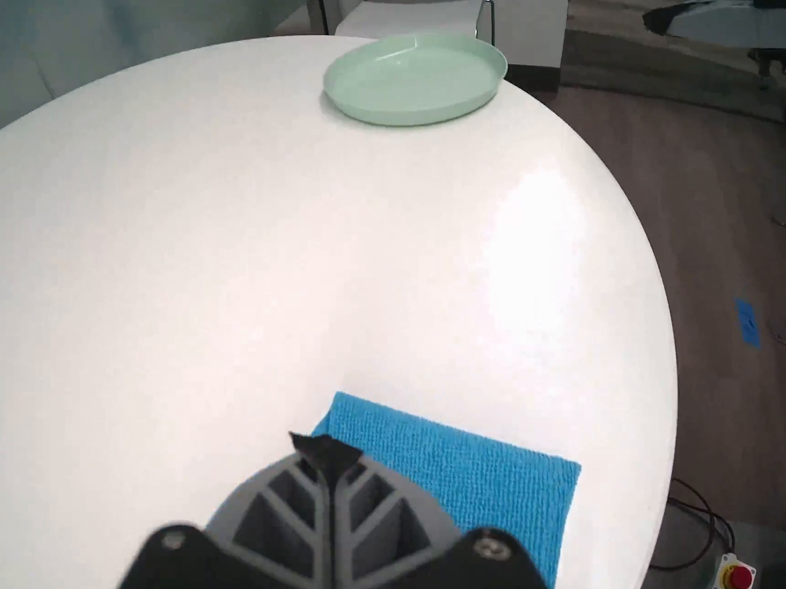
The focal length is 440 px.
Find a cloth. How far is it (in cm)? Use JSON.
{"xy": [513, 489], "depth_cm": 18.5}
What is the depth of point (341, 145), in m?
0.398
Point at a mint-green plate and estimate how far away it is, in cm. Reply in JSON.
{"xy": [415, 79], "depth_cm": 45.1}
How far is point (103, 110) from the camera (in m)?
0.557
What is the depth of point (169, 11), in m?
1.031
